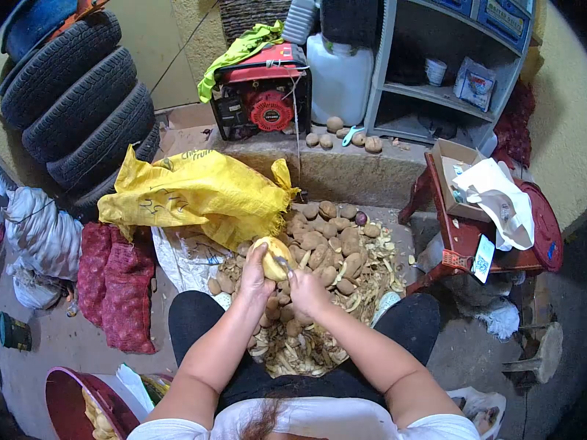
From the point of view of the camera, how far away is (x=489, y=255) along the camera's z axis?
0.48m

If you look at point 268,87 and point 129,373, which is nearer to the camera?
point 129,373

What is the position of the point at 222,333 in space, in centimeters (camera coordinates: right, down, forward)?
(-12.0, 19.4, 33.6)

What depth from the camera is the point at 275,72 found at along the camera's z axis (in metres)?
0.60

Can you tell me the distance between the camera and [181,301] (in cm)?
42.3

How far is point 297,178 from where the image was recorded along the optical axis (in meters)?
0.94

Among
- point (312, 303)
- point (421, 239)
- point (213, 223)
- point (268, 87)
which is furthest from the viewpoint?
point (421, 239)

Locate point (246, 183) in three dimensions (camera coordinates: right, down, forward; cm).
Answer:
(-14.4, -11.4, 68.4)

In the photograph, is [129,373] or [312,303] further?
[129,373]

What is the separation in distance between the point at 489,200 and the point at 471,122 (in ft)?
2.00

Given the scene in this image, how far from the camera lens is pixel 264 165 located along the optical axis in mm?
897

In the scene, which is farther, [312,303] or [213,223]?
[213,223]

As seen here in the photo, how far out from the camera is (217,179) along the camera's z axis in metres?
0.64

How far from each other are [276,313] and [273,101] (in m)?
0.75

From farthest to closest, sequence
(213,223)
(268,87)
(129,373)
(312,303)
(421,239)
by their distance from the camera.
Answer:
1. (421,239)
2. (213,223)
3. (268,87)
4. (129,373)
5. (312,303)

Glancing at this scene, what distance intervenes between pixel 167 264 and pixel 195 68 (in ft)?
3.33

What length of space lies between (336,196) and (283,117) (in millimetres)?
449

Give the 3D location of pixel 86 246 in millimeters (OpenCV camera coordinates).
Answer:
(-1083, 133, 805)

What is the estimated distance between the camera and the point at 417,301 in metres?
0.40

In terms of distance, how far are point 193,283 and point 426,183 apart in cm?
98.4

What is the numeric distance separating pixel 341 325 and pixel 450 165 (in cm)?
66.7

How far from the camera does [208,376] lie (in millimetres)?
284

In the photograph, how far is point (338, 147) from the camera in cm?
82.2
